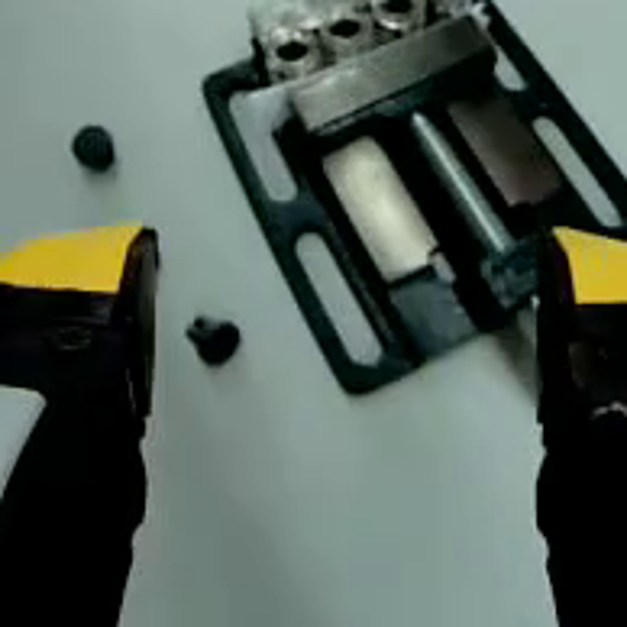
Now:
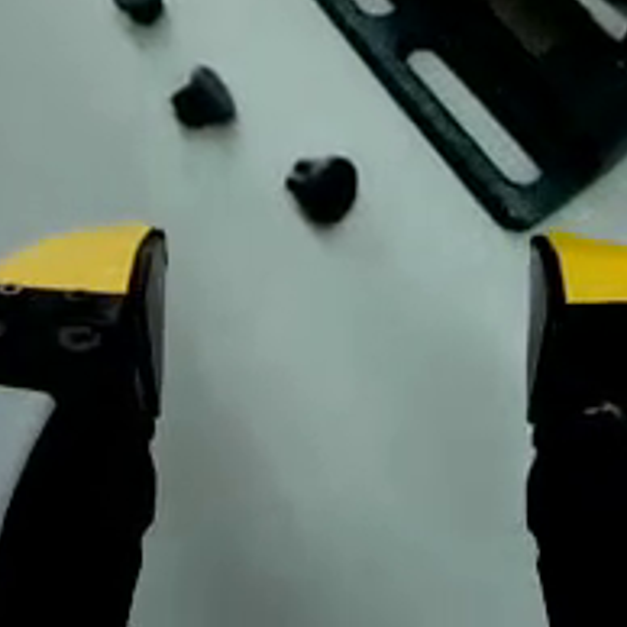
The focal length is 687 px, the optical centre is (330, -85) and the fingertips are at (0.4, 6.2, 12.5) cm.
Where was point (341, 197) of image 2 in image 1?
[226, 348]
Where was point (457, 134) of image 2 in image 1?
[321, 315]
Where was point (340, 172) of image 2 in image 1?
[227, 333]
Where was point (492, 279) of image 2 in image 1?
[336, 434]
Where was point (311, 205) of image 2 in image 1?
[204, 350]
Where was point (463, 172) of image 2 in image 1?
[323, 344]
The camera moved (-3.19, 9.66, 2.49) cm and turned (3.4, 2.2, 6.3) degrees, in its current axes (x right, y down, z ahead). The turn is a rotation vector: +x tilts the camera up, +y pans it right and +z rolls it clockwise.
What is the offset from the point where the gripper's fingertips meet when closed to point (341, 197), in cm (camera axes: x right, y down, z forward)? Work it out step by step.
Match in image 1: (226, 348)
Lens distortion: too large to triangulate
Depth by eye ≈ 17.4 cm
Right of the camera ≈ 0.3 cm
Down from the camera ≈ 7.6 cm
From the fingertips = (right, down, depth) - fingertips = (0.3, 7.6, 17.4) - (0.4, 6.2, 12.5) = (-0.1, 1.4, 4.9) cm
Between the fingers? no
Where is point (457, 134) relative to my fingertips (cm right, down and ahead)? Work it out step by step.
Match in image 1: (321, 315)
Lens distortion: too large to triangulate
Depth by eye ≈ 18.8 cm
Right of the camera ≈ 3.6 cm
Down from the camera ≈ 6.3 cm
From the fingertips = (right, down, depth) - fingertips = (3.6, 6.3, 18.8) - (0.4, 6.2, 12.5) = (3.2, 0.1, 6.3) cm
Between the fingers? no
